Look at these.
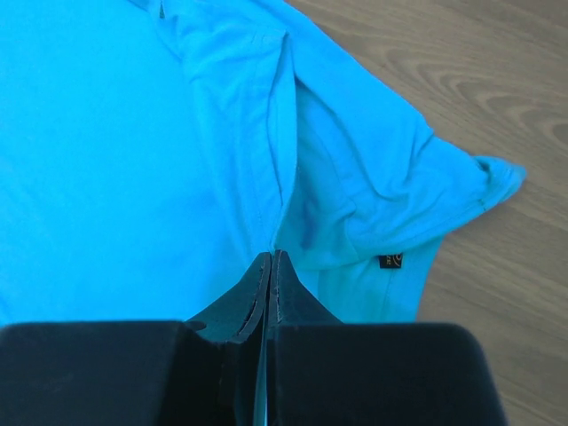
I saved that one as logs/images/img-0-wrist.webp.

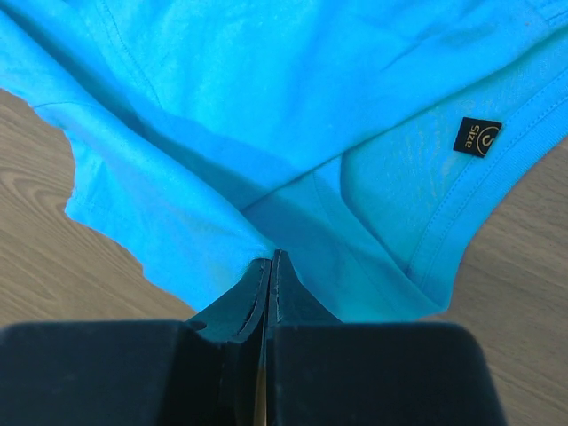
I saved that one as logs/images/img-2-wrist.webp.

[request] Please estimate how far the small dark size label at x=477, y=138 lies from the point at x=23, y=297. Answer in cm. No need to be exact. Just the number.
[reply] 33
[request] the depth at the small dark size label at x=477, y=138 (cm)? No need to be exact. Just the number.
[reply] 16
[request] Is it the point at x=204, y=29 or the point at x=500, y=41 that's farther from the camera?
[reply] point at x=204, y=29
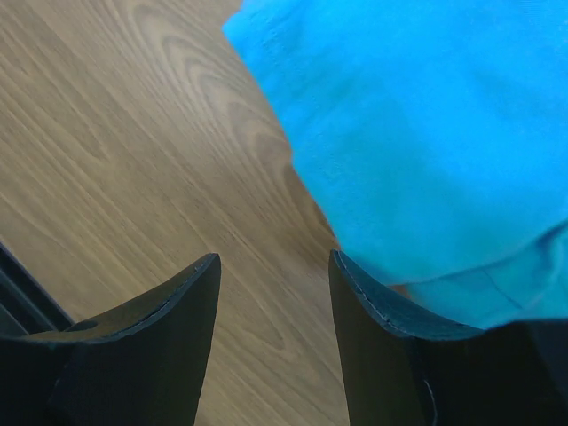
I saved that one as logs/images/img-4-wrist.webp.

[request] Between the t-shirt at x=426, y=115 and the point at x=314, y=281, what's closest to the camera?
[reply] t-shirt at x=426, y=115
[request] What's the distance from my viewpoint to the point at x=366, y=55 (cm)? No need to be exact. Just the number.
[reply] 14
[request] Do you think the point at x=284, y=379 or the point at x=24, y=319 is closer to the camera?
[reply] point at x=284, y=379
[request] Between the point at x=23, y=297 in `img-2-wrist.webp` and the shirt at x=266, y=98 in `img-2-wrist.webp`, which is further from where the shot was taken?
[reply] point at x=23, y=297 in `img-2-wrist.webp`
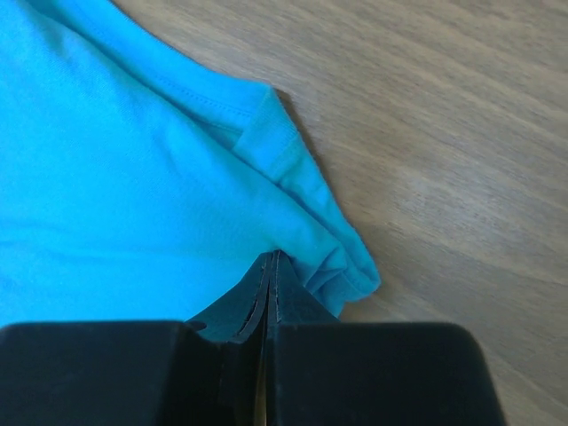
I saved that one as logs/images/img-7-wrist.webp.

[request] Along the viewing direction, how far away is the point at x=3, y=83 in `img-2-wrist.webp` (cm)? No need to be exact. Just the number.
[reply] 20
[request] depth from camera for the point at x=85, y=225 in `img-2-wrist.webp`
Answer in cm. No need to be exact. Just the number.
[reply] 24
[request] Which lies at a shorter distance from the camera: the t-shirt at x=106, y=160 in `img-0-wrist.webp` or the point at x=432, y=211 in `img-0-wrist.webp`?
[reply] point at x=432, y=211 in `img-0-wrist.webp`
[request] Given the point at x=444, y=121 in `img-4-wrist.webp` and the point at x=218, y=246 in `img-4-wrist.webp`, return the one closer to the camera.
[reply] point at x=444, y=121 in `img-4-wrist.webp`
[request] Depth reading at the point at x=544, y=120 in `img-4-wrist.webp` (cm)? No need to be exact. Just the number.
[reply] 13
